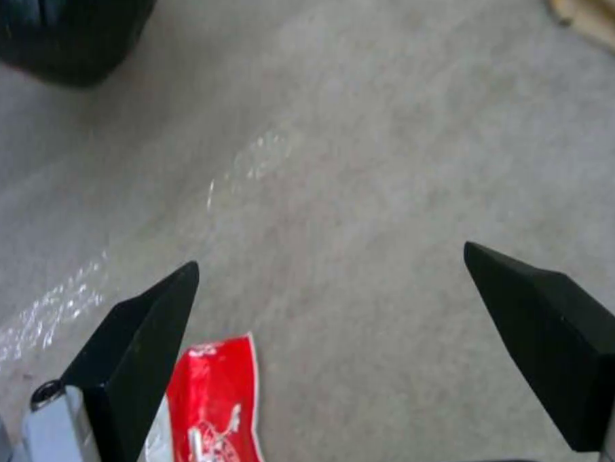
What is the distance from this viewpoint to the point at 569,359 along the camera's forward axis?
80 millimetres

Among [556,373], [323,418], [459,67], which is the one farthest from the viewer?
[459,67]

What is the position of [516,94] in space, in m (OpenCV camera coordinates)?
(0.286, -0.140, 0.456)

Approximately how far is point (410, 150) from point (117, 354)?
385 mm

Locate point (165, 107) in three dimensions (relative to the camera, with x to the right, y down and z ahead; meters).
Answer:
(-0.186, -0.121, 0.436)

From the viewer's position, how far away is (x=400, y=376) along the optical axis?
29.6 centimetres

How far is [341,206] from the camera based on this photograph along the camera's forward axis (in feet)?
1.223

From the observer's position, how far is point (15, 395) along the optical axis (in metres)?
0.283

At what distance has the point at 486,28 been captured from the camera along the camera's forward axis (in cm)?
52.0

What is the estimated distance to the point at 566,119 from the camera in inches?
17.17

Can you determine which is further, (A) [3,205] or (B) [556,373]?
(A) [3,205]

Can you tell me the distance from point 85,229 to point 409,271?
13.43 inches

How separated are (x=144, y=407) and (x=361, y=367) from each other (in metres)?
0.238

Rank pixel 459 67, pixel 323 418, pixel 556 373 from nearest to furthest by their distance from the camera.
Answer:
pixel 556 373, pixel 323 418, pixel 459 67

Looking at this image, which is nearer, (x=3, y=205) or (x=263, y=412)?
(x=263, y=412)

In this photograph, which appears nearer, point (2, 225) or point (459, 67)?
point (2, 225)

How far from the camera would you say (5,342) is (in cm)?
30.2

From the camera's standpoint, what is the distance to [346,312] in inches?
12.61

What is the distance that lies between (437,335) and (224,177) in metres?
0.258

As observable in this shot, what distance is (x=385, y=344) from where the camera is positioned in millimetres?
308

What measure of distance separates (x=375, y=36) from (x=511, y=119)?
0.695 ft

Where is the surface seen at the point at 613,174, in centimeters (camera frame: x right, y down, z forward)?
(36.4, -5.0, 39.7)

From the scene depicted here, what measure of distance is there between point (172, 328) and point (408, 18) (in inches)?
21.63
